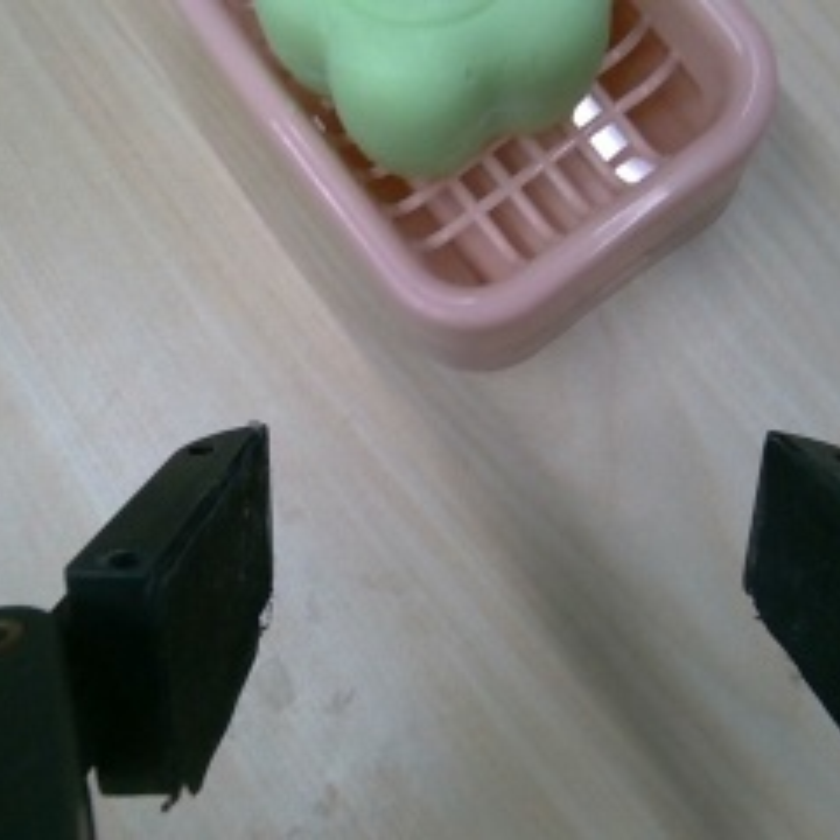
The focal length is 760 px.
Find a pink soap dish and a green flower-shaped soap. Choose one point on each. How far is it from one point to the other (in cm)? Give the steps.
Pink soap dish: pixel (495, 250), depth ≈ 16.1 cm
Green flower-shaped soap: pixel (446, 75), depth ≈ 12.7 cm
Offset across the image ≈ 2.4 cm
Depth offset = 16.1 − 12.7 = 3.4 cm
Straight-line distance = √(offset across the image² + depth offset²) = √(2.4² + 3.4²) = 4.2 cm
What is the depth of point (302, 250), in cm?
17.6
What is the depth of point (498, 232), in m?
0.159
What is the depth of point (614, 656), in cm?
16.0
